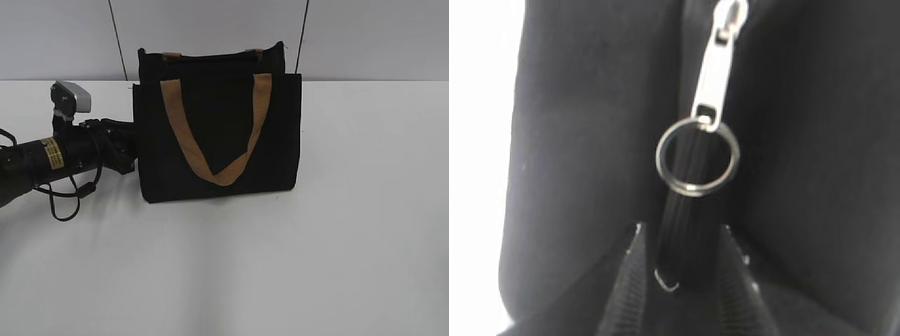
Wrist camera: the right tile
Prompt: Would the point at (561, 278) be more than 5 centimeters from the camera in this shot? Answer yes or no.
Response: Yes

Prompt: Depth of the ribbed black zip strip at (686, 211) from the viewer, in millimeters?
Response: 110 millimeters or so.

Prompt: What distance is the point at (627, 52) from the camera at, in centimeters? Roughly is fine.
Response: Roughly 13 centimeters from the viewpoint.

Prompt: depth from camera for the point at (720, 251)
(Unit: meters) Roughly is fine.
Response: Roughly 0.11 meters.

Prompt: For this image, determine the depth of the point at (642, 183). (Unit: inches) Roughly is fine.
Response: That's 5 inches.

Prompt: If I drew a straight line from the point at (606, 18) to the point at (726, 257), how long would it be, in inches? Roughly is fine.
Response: Roughly 4 inches.

